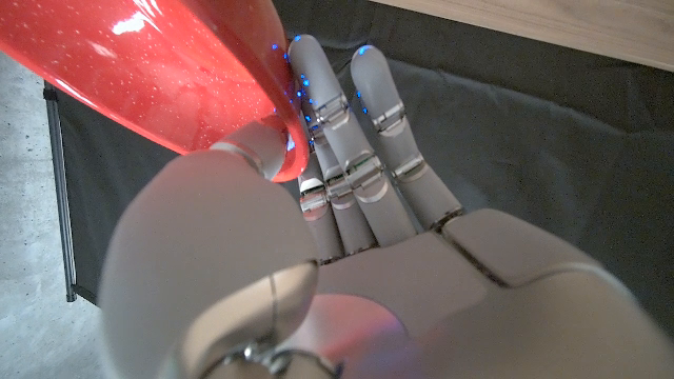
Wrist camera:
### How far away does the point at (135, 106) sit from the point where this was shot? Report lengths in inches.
About 5.9in from the camera.

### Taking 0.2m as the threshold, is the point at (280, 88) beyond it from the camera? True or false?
False

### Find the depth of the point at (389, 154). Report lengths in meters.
Estimated at 0.100m.

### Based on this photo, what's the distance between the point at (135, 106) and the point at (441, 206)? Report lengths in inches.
That's roughly 7.4in.

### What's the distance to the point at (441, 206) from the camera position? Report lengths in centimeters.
The point at (441, 206) sits about 9.3cm away.

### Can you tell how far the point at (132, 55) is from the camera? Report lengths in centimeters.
13.8cm from the camera.

